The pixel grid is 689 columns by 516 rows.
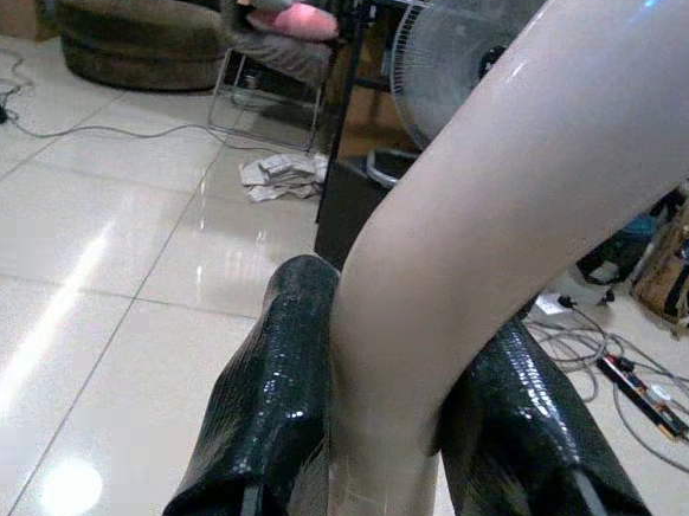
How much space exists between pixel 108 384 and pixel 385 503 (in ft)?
3.02

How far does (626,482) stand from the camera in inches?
2.50

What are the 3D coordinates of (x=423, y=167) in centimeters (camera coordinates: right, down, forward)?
(1.0, -1.2, 6.2)

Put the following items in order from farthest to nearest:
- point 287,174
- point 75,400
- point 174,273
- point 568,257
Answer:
point 287,174
point 174,273
point 75,400
point 568,257

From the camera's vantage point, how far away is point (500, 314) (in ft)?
0.20

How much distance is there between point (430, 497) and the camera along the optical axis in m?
0.09

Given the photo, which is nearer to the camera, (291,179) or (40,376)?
(40,376)

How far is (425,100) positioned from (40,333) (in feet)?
2.98

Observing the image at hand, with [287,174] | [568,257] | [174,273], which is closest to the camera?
[568,257]

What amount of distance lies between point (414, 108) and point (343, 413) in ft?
3.39

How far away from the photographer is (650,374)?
1.21 meters

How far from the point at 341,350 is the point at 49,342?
3.358ft

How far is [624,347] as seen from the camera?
50.36 inches

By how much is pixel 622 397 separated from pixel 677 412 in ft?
0.44

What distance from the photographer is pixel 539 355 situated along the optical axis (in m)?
0.06

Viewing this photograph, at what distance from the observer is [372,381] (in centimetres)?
6.6

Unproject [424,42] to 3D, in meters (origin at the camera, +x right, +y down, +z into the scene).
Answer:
(0.162, -0.439, 0.966)

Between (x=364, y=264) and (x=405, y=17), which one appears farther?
(x=405, y=17)

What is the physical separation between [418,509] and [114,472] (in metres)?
0.82

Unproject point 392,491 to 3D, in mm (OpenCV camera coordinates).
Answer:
(8, 38, 78)

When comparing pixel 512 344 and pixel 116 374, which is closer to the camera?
pixel 512 344

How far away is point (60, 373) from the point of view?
86.2cm

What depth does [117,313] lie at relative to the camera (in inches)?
39.39
